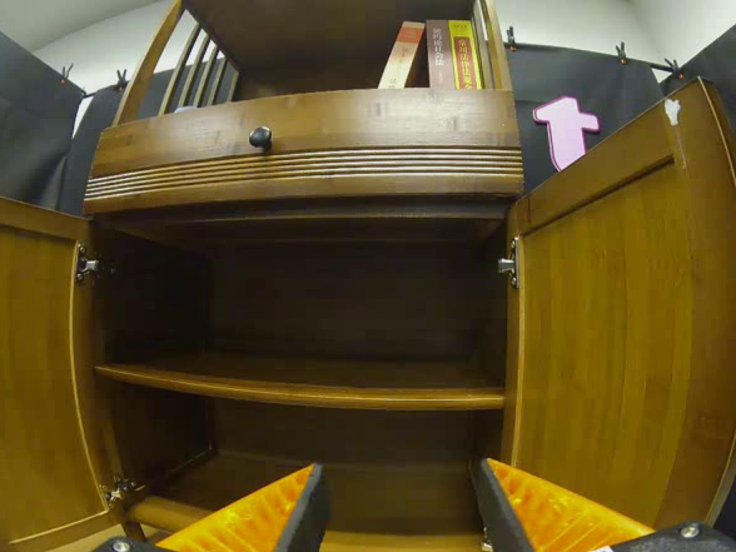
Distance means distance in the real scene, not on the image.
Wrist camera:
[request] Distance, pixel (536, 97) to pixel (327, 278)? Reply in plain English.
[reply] Close to 80.5 cm.
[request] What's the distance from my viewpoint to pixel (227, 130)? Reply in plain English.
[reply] It's roughly 43.7 cm from the lens.
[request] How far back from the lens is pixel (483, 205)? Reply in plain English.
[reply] Its depth is about 40.9 cm.
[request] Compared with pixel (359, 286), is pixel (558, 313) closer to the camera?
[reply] Yes.
